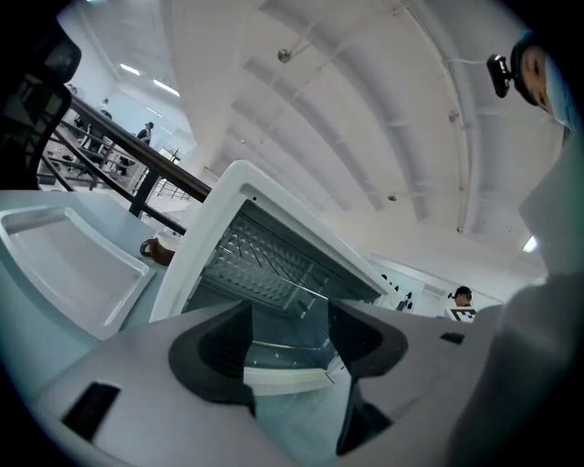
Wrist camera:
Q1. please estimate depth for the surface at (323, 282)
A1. 40.0cm

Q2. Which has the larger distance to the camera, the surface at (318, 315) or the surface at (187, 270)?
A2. the surface at (318, 315)

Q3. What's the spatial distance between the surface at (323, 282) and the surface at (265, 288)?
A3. 17.9cm

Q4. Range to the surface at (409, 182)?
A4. 257.0cm

